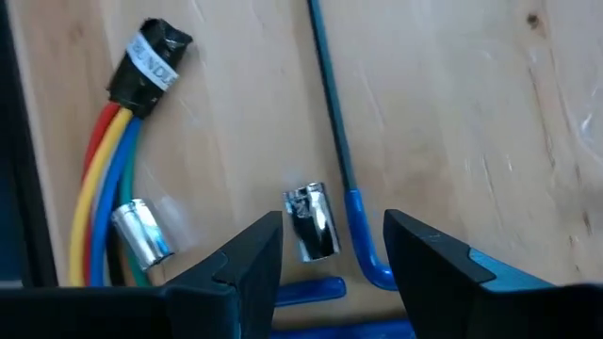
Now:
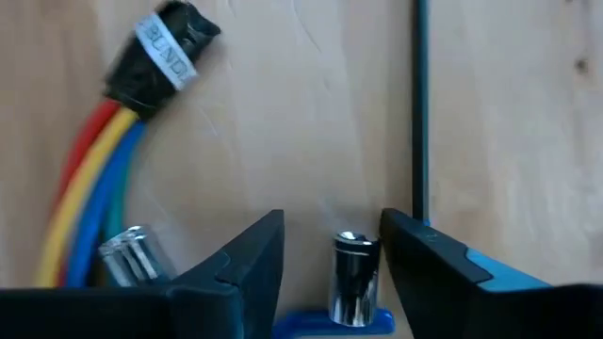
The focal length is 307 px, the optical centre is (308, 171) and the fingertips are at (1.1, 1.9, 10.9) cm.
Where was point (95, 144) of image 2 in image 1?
[105, 138]
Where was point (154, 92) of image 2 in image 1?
[144, 94]
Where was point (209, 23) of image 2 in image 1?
[181, 33]
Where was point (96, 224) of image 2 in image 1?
[111, 198]
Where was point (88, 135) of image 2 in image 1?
[100, 130]
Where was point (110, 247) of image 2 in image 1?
[120, 214]
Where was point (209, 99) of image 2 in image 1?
[190, 94]
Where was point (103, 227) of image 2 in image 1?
[117, 198]
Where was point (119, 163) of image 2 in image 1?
[125, 150]
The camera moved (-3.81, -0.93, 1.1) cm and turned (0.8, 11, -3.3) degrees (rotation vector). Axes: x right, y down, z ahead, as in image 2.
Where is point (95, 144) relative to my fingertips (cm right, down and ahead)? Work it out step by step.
Match in image 1: (105, 138)
Lens distortion: small
Corrected for the turn = (105, 138) rotated by (-0.8, -11, 3.3) degrees = (10, 122)
Shift in x = 10 - 95 = -85 px
Pixels from centre = 10 - 308 = -298 px
Depth = (focal length * move right - pixels from centre * move ahead) / shift = (307 * (-3.81) - (-298) * 1.1) / (-85) = (-1169.67 - (-327.8)) / (-85) = -841.87 / (-85) = 9.9 cm
Right of the camera = (x - centre x) * depth / focal length = (95 - 308) * 9.9 / 307 = -6.9 cm
Down from the camera = (y - centre y) * depth / focal length = (144 - 171) * 9.9 / 307 = -0.9 cm
From the fingertips = (right, down, depth) - fingertips = (-6.9, -0.9, 9.9) - (1.1, 1.9, 10.9) = (-8.0, -2.8, -1.0) cm
Between the fingers? no
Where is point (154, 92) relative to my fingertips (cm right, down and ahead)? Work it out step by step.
Match in image 1: (144, 94)
Lens distortion: small
Corrected for the turn = (144, 94) rotated by (-0.8, -11, 3.3) degrees = (65, 76)
Shift in x = 65 - 154 = -89 px
Pixels from centre = 65 - 308 = -243 px
Depth = (focal length * move right - pixels from centre * move ahead) / shift = (307 * (-3.81) - (-243) * 1.1) / (-89) = (-1169.67 - (-267.3)) / (-89) = -902.37 / (-89) = 10.1 cm
Right of the camera = (x - centre x) * depth / focal length = (154 - 308) * 10.1 / 307 = -5.1 cm
Down from the camera = (y - centre y) * depth / focal length = (92 - 171) * 10.1 / 307 = -2.6 cm
From the fingertips = (right, down, depth) - fingertips = (-5.1, -2.6, 10.1) - (1.1, 1.9, 10.9) = (-6.2, -4.5, -0.8) cm
Between the fingers? no
